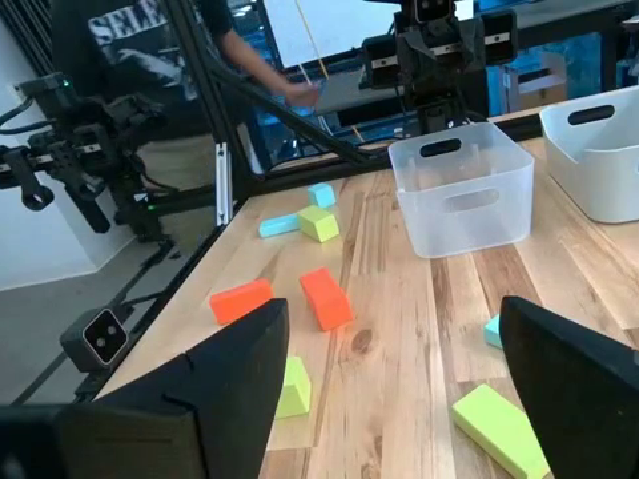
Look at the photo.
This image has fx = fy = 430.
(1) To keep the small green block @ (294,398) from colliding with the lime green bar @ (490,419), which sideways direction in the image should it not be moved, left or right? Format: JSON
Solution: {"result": "right"}
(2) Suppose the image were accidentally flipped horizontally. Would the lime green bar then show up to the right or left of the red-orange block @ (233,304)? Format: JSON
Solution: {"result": "left"}
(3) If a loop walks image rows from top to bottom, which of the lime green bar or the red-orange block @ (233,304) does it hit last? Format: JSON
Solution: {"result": "the lime green bar"}
